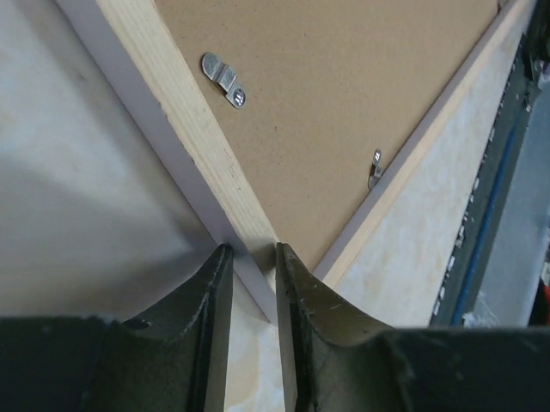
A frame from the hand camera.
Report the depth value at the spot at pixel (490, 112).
41.2 cm
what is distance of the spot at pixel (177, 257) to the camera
14.0 cm
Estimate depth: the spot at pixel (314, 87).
18.4 cm
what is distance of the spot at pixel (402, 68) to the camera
25.0 cm
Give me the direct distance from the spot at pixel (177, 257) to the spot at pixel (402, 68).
19.8 cm
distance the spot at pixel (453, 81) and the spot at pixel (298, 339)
30.7 cm
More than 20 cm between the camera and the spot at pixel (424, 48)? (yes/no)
Yes
